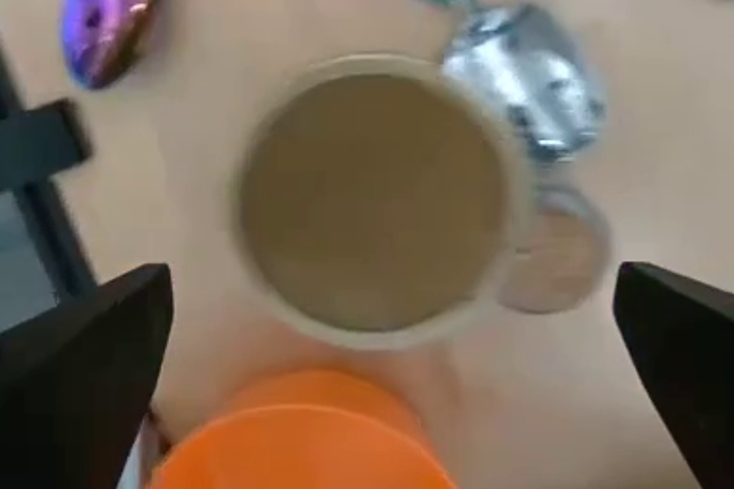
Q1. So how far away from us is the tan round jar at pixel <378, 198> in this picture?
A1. approx. 12 cm

